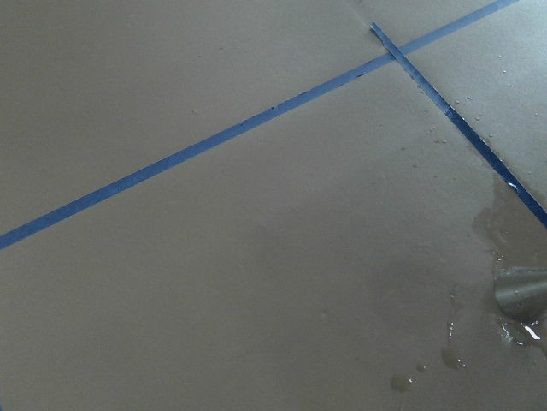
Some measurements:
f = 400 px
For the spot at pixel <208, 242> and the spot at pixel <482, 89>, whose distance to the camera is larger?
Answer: The spot at pixel <482, 89> is further away.
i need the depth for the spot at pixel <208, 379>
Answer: Approximately 257 millimetres.
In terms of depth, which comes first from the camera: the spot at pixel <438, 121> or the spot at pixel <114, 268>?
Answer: The spot at pixel <114, 268> is closest.
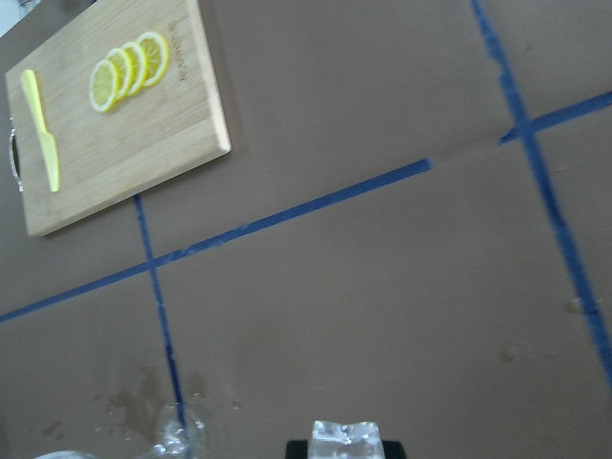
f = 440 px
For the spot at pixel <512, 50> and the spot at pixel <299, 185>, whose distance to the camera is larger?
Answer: The spot at pixel <299, 185> is further away.
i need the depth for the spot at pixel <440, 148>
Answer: Approximately 355 millimetres.
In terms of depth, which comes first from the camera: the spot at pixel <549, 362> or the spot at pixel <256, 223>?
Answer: The spot at pixel <549, 362> is closest.
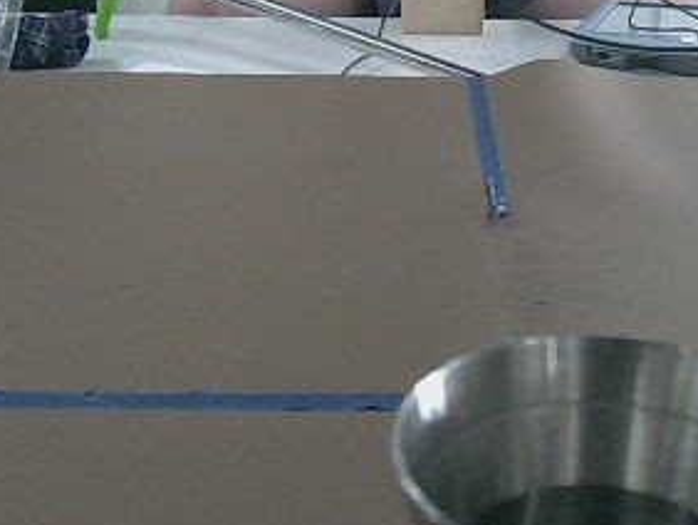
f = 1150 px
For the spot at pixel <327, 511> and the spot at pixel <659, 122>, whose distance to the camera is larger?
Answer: The spot at pixel <659, 122> is further away.
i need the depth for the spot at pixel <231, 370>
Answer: Approximately 378 millimetres.
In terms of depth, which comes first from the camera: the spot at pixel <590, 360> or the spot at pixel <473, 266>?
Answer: The spot at pixel <590, 360> is closest.
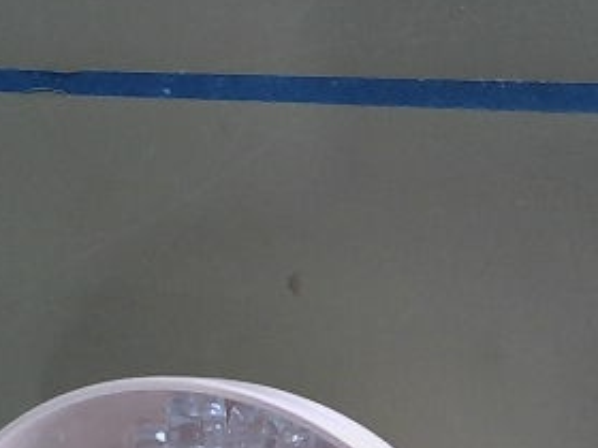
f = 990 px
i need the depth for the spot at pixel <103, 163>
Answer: Approximately 396 millimetres.
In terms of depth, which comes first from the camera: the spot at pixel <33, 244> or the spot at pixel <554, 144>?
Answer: The spot at pixel <554, 144> is closest.
